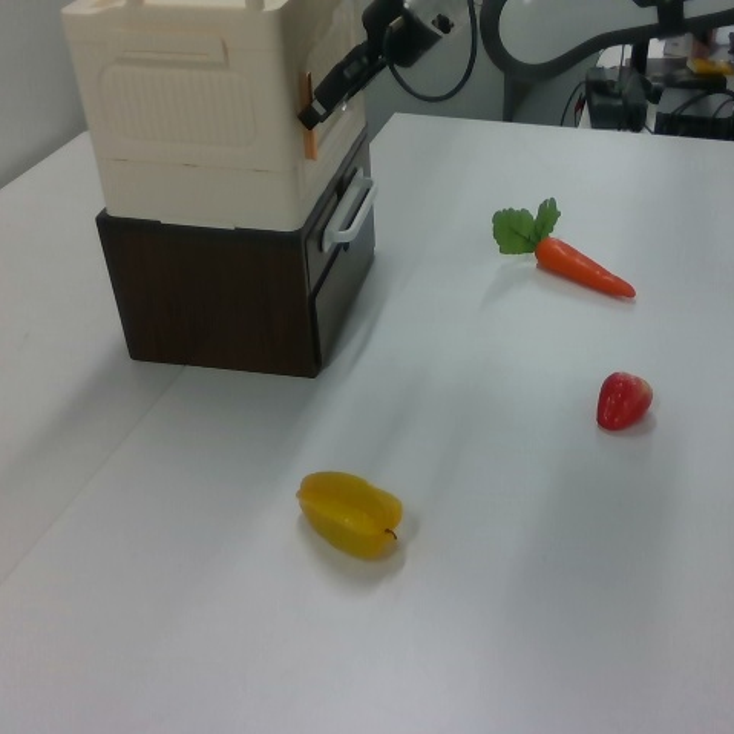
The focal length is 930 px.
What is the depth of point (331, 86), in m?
0.974
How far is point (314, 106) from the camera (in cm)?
102.0
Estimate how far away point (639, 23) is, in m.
0.808
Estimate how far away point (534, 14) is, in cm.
81.0
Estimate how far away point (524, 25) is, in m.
0.815
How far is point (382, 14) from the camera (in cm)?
94.6
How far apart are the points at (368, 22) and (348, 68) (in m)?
0.052
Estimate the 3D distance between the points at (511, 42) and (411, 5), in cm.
14.5
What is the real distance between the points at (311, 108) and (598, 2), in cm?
34.4
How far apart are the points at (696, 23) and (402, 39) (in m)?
0.293
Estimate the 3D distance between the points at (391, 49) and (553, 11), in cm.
20.6
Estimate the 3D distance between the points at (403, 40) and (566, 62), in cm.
19.2
